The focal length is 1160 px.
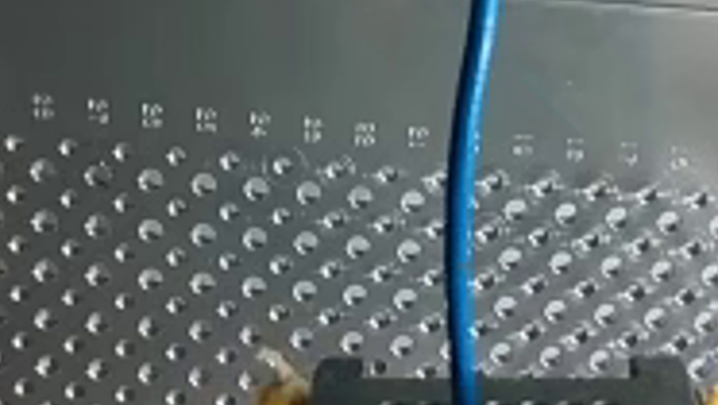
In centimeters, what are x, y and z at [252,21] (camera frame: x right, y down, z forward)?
(-3.8, -6.6, 43.5)

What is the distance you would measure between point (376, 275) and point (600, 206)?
0.092 m

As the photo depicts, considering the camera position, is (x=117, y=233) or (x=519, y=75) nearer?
(x=519, y=75)

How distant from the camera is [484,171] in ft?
1.448

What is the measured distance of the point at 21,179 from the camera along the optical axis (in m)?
0.459

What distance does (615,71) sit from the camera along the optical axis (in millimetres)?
427

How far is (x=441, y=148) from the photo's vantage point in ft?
1.445

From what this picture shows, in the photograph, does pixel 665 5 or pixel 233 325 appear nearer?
pixel 665 5

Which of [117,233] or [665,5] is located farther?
[117,233]

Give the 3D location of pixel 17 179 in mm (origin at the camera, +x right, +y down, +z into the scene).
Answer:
(-129, -8, 459)

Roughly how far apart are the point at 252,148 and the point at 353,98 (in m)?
0.043

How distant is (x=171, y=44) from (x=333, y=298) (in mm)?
114

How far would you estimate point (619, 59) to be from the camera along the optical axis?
42.6 centimetres

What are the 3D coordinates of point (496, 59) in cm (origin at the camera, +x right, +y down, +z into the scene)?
(5.1, -5.3, 43.1)

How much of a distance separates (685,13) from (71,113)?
0.231 meters

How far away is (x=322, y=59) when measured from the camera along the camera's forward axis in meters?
0.437

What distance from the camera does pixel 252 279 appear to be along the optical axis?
18.22 inches

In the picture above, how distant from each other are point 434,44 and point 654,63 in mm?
82

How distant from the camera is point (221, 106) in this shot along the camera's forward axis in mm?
445

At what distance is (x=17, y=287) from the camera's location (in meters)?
0.470

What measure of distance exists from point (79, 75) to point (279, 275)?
105 millimetres
